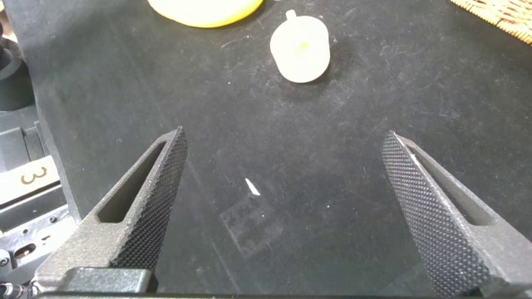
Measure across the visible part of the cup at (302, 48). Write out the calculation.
Real span: about 6.3 cm
Edge pixels: (270, 38), (330, 58)
Span in the image = sqrt((330 - 270)^2 + (58 - 38)^2) = 63 px
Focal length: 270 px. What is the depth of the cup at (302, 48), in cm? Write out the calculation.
Depth = focal length * real span / span in the image = 270 * 6.3 / 63 = 27.0 cm
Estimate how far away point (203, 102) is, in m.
0.317
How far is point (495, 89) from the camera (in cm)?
22.7
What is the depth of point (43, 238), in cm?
37.6
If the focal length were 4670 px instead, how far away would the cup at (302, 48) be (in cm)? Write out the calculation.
Depth = focal length * real span / span in the image = 4670 * 6.3 / 63 = 467.0 cm
